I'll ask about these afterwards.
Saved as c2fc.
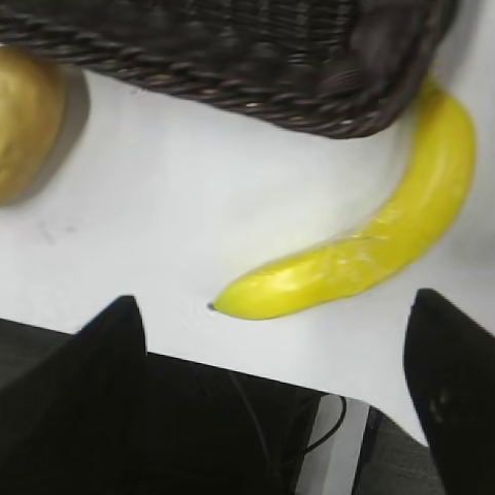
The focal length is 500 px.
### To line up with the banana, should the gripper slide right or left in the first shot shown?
Right.

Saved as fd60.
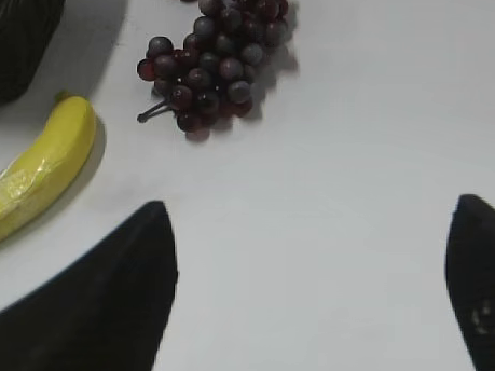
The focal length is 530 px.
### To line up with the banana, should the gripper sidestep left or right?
Left.

